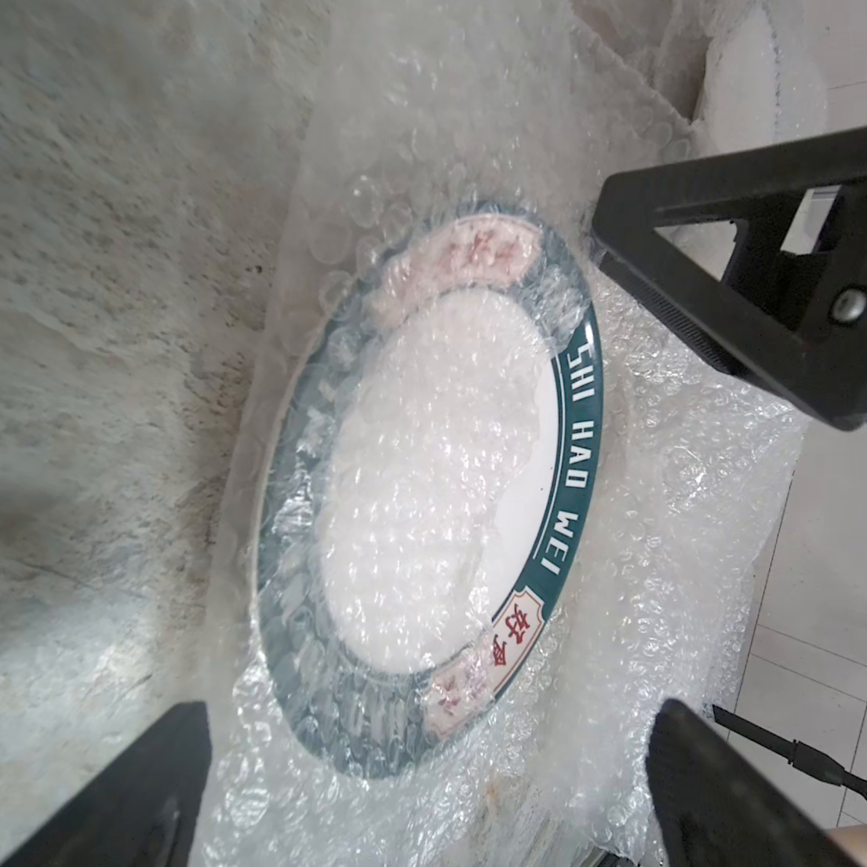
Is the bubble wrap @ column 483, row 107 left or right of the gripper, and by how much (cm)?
1.4 to the right
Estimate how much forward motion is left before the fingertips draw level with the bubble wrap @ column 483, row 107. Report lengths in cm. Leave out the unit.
11.4
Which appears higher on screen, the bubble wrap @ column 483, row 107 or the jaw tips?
the bubble wrap @ column 483, row 107
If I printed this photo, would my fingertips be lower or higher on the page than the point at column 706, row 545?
lower
